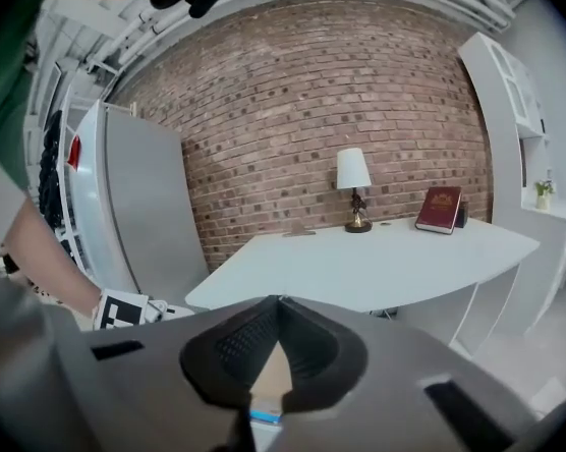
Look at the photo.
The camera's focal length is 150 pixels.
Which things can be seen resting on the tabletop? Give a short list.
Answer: a lamp, a dark red book, a few small items
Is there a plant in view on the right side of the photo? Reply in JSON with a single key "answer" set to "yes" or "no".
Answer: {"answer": "yes"}
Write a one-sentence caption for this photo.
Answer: A white desk stands in front of a brick wall, seen from a camera on a gripper.
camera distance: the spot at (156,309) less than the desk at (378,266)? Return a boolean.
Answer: True
